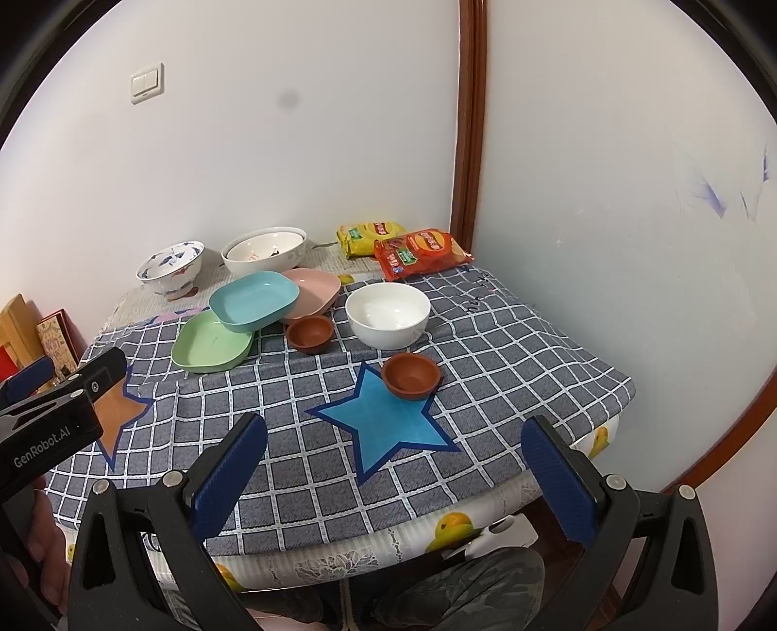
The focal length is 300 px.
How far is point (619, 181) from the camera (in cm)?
35.2
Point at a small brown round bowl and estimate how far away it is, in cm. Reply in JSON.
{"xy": [411, 375], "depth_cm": 38.6}
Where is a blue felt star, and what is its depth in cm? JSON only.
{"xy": [384, 423], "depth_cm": 33.4}
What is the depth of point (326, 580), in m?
0.21
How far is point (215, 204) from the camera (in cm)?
58.0
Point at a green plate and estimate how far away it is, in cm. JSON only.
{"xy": [203, 347], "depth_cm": 42.0}
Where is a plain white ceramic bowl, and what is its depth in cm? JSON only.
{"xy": [387, 314], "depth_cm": 46.7}
